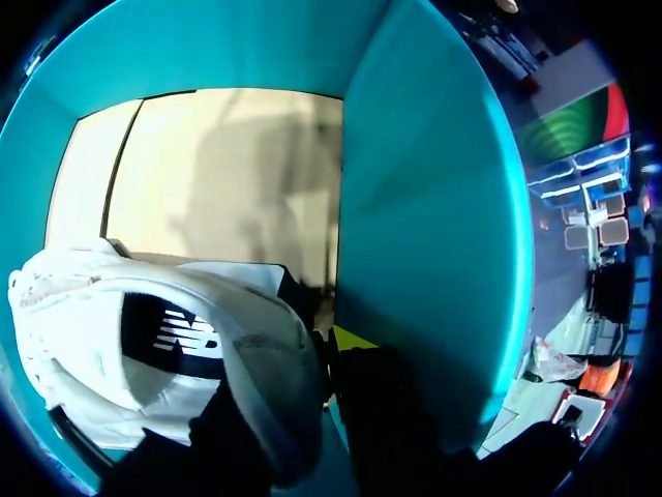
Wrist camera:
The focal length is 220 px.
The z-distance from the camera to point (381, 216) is 10.2 centimeters.
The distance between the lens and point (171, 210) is 13.9 centimeters.
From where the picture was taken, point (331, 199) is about 16.5 centimeters away.
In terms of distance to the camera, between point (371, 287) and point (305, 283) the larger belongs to point (305, 283).
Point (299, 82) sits 15.1 centimeters from the camera.
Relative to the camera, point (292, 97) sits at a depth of 16.3 centimeters.
